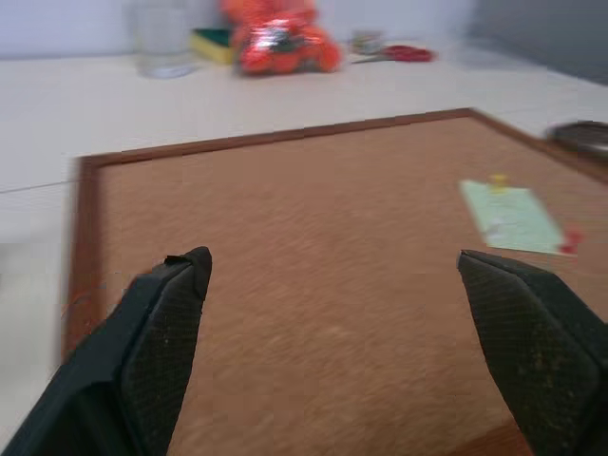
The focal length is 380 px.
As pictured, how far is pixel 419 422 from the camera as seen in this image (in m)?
0.139

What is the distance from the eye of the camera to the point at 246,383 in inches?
5.82

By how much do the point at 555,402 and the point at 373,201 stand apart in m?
0.200

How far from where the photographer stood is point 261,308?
178 mm

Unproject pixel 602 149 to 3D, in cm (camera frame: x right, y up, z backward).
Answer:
(28.7, 7.7, -35.1)

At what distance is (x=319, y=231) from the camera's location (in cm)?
22.8

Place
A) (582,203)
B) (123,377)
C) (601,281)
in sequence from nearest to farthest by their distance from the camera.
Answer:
(123,377) → (601,281) → (582,203)

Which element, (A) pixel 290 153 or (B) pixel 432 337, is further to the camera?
(A) pixel 290 153

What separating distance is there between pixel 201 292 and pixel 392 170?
0.232 m

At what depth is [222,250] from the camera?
0.690 ft

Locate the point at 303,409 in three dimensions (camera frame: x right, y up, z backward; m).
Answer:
(0.000, -0.068, -0.141)

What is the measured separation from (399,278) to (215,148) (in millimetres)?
201

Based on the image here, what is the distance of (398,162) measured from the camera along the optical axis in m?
0.310

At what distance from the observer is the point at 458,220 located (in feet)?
0.800

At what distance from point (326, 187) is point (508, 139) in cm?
22.0

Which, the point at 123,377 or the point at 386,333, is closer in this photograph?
the point at 123,377

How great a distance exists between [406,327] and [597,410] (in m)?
0.117

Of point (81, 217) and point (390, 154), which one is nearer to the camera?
point (81, 217)

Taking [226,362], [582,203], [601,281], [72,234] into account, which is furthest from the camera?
[582,203]

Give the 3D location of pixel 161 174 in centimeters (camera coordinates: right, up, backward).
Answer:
(-10.6, 4.2, -27.9)

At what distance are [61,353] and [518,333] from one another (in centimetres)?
17.4

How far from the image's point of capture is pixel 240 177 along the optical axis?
0.919 ft

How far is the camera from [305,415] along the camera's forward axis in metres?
0.139
